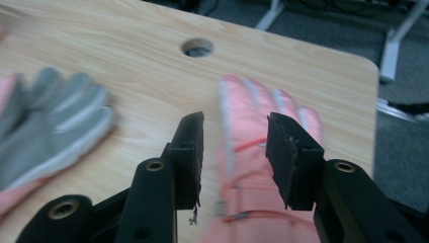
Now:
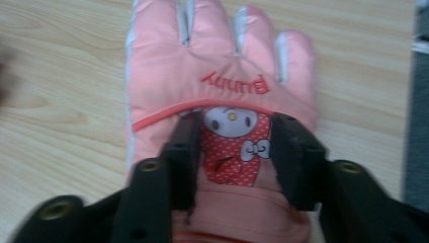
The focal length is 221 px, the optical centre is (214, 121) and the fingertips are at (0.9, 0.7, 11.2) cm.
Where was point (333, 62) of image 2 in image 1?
[330, 128]
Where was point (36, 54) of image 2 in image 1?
[132, 100]
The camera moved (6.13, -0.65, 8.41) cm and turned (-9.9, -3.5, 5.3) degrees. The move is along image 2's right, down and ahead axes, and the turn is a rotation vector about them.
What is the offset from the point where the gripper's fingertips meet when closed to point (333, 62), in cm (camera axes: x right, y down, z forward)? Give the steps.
Match in image 1: (330, 128)
Lens distortion: small
Without the rotation = (330, 128) rotated by (9.9, 3.5, -5.3) degrees = (348, 77)
Parallax in x = 348 - 333 = 15 px
Pixels from centre = 348 - 214 = 134 px
Depth = (focal length × move right - pixels from centre × move ahead) / parallax = (221 × 6.13 - 134 × 8.41) / 15 = (1354.73 - 1126.94) / 15 = 227.79 / 15 = 15.2 cm
Right of the camera = (x - centre x) × depth / focal length = (333 - 214) × 15.2 / 221 = 8.2 cm
Down from the camera = (y - centre y) × depth / focal length = (62 - 121) × 15.2 / 221 = -4.1 cm
Offset = (right, down, depth) - fingertips = (8.2, -4.1, 15.2) - (0.9, 0.7, 11.2) = (7.3, -4.8, 4.0) cm
Between the fingers? no
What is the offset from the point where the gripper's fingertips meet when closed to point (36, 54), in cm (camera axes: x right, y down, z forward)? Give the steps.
Match in image 1: (132, 100)
Lens distortion: small
Without the rotation = (132, 100) rotated by (9.9, 3.5, -5.3) degrees = (142, 69)
Parallax in x = 142 - 36 = 106 px
Pixels from centre = 142 - 214 = -72 px
Depth = (focal length × move right - pixels from centre × move ahead) / parallax = (221 × 6.13 - (-72) × 8.41) / 106 = (1354.73 - (-605.52)) / 106 = 1960.25 / 106 = 18.5 cm
Right of the camera = (x - centre x) × depth / focal length = (36 - 214) × 18.5 / 221 = -14.9 cm
Down from the camera = (y - centre y) × depth / focal length = (54 - 121) × 18.5 / 221 = -5.6 cm
Offset = (right, down, depth) - fingertips = (-14.9, -5.6, 18.5) - (0.9, 0.7, 11.2) = (-15.8, -6.3, 7.3) cm
Between the fingers? no
